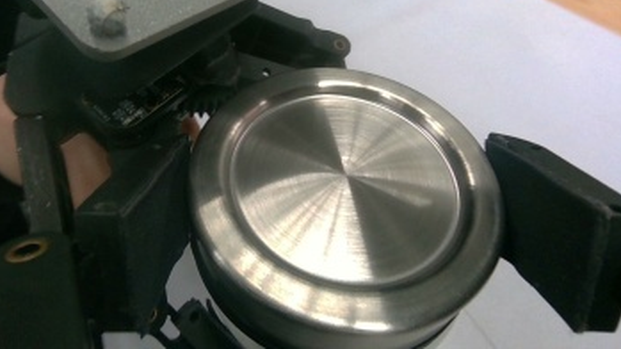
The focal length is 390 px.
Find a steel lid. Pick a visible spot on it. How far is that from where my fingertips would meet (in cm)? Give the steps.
Where the fingertips would meet: pixel (332, 157), depth ≈ 11.2 cm
Steel lid: pixel (347, 205), depth ≈ 7.8 cm
Ahead = object depth - fingertip depth = 7.8 - 11.2 = -3.4 cm
Right of the fingertips ≈ 0.0 cm
Down from the fingertips ≈ 0.8 cm
Total distance = sqrt(ahead^2 + right^2 + down^2) = sqrt((-3.4)^2 + 0.0^2 + 0.8^2) = 3.5 cm
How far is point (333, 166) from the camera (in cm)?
8.4
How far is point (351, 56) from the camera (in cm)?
39.2
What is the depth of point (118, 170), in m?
0.073
